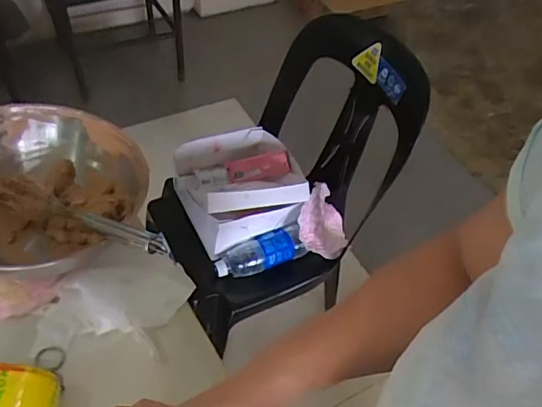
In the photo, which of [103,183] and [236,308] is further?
[236,308]

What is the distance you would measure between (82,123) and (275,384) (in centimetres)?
42.5

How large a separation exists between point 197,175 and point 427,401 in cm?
91.0

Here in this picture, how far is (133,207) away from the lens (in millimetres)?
569

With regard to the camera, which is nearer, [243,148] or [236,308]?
[236,308]

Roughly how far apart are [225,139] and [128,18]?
1313 mm

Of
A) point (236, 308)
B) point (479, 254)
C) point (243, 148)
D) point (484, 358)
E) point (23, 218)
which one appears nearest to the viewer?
point (484, 358)

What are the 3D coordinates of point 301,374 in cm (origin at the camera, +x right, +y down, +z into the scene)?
(2.3, 12.7, 36.3)

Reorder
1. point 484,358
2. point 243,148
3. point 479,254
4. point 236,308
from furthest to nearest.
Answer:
point 243,148
point 236,308
point 479,254
point 484,358

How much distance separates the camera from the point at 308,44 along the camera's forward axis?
1.005 metres

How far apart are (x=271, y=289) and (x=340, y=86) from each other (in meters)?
0.439

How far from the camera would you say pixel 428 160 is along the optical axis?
5.700 ft

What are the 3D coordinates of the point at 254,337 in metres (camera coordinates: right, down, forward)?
(-0.044, 0.358, 1.309)

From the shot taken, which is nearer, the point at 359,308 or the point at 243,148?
the point at 359,308

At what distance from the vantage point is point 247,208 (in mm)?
909

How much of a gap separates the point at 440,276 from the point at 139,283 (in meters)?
0.345

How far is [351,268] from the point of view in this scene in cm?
148.3

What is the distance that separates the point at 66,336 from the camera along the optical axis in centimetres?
51.8

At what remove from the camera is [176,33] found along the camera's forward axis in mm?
1845

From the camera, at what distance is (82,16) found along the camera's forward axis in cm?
200.6

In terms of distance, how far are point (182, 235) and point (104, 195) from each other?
408 millimetres

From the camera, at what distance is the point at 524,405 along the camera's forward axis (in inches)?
6.70

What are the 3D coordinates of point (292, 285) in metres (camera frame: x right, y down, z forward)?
(0.043, 0.161, 0.971)
